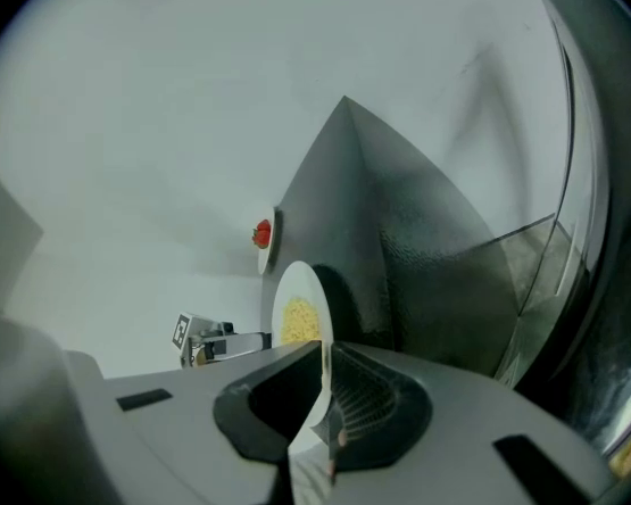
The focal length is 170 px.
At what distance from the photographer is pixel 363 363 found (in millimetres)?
75

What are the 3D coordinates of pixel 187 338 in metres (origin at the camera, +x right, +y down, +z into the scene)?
(-0.190, 0.123, 0.205)

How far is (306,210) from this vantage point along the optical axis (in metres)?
0.223

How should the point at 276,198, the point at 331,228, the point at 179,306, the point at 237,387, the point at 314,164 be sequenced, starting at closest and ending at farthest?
the point at 237,387 → the point at 331,228 → the point at 314,164 → the point at 276,198 → the point at 179,306

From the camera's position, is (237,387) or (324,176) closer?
(237,387)

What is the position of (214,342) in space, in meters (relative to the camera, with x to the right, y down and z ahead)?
(-0.145, 0.126, 0.208)

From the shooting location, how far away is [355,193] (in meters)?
0.145

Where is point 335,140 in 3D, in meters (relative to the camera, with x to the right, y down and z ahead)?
(0.023, -0.132, 0.183)

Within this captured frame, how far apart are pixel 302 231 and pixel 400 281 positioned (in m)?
0.145

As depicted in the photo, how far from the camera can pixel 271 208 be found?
0.368 meters

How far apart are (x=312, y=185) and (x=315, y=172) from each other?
19mm

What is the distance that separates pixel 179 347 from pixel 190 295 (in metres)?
0.496

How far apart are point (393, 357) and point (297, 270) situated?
111mm

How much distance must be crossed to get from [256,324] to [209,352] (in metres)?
0.532

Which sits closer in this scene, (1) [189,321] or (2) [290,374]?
(2) [290,374]

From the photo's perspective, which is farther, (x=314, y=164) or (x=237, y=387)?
(x=314, y=164)

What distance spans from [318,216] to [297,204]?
82 mm

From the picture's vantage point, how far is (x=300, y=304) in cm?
15.7

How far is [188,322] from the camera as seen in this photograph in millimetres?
219

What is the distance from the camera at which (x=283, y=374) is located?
67mm

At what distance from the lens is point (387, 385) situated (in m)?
0.057

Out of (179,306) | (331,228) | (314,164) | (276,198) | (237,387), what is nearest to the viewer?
(237,387)

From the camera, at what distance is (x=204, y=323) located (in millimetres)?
237
